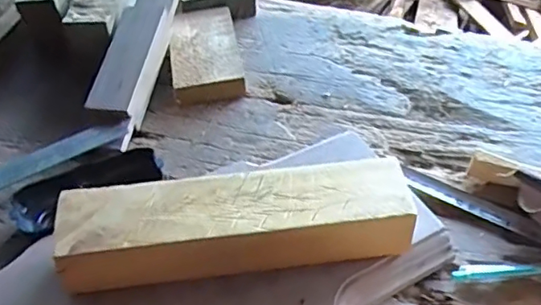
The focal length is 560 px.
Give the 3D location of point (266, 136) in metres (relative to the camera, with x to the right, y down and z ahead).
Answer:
(-0.003, -0.015, 0.502)

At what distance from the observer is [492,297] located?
37.8 cm

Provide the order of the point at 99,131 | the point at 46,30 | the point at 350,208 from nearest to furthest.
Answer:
the point at 350,208, the point at 99,131, the point at 46,30

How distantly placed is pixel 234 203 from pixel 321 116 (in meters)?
0.18

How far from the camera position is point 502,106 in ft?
1.69

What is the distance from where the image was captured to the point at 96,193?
0.37m

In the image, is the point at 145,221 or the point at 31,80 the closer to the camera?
the point at 145,221

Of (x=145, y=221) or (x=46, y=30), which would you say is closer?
(x=145, y=221)

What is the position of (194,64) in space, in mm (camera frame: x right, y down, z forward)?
(-72, -84, 539)

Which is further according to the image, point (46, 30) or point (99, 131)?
point (46, 30)

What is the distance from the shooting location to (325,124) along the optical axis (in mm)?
511

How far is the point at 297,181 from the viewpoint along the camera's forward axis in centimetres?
37.1

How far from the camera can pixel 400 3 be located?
1389 millimetres

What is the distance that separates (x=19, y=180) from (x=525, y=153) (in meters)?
0.42

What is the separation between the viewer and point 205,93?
52.8cm

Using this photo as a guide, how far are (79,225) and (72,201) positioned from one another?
0.064 ft

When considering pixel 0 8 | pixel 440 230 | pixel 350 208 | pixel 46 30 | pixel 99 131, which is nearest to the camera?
pixel 350 208

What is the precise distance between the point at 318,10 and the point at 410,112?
19.5 cm

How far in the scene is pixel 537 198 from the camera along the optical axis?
16.71 inches

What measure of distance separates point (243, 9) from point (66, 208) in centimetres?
34.1

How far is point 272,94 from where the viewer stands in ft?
1.78

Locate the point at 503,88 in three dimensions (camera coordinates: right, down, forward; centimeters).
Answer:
(22.7, -6.2, 53.3)

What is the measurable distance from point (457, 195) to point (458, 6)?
1102 millimetres
